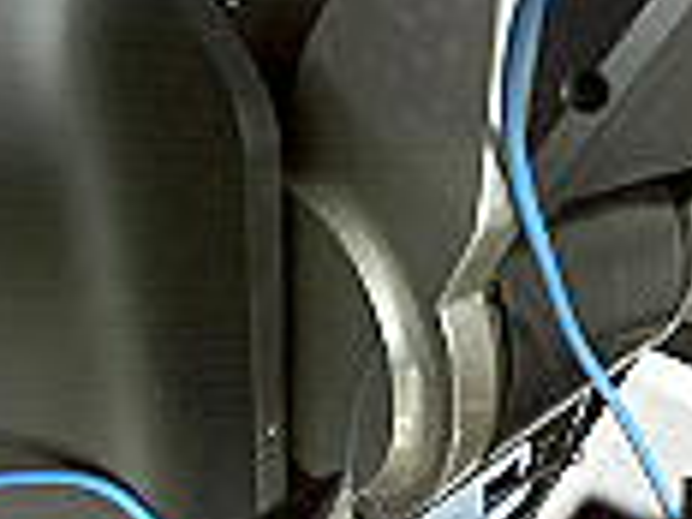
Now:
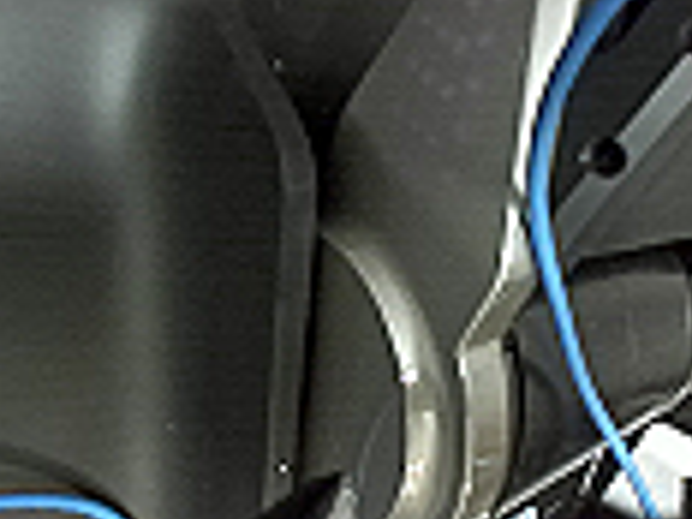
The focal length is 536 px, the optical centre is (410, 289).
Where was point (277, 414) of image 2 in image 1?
[260, 377]
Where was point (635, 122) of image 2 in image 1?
[617, 49]
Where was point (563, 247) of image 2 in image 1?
[545, 189]
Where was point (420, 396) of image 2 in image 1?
[403, 353]
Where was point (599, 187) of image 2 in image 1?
[581, 124]
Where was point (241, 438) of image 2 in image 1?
[227, 402]
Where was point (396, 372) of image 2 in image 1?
[378, 331]
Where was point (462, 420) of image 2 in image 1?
[448, 375]
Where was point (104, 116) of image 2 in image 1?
[40, 69]
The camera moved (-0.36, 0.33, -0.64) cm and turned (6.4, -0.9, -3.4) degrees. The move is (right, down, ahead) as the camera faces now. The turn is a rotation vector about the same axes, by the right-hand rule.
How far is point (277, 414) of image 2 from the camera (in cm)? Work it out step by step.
Match in image 1: (260, 377)
Lens distortion: small
With the camera's turn undone = (260, 377) rotated by (-6.4, 0.9, 3.4) degrees = (259, 430)
Disparity in x = 259 - 277 = -18 px
Pixels from centre = 259 - 410 = -151 px
Depth = (focal length * move right - pixels from centre * move ahead) / disparity = (536 * (-0.36) - (-151) * (-0.64)) / (-18) = (-192.96 - 96.64) / (-18) = -289.6 / (-18) = 16.1 cm
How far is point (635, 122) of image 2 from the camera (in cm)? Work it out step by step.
Match in image 1: (617, 49)
Lens distortion: small
With the camera's turn undone = (617, 49) rotated by (-6.4, 0.9, 3.4) degrees = (630, 129)
Disparity in y = 129 - 122 = 7 px, too small to triangulate
Depth: about 11.3 cm
